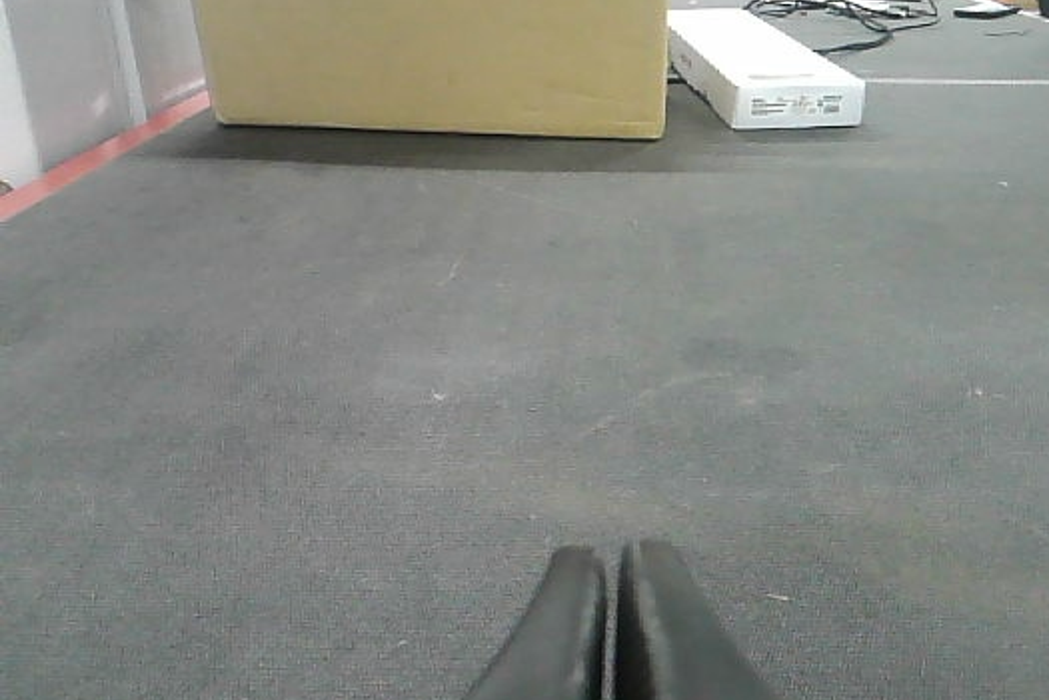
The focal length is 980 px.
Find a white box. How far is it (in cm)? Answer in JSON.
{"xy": [756, 77], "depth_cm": 105.6}
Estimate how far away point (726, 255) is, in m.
0.70
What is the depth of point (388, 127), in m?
0.99
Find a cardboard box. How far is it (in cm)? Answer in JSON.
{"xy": [420, 29], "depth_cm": 94.8}
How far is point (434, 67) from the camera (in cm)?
96.5
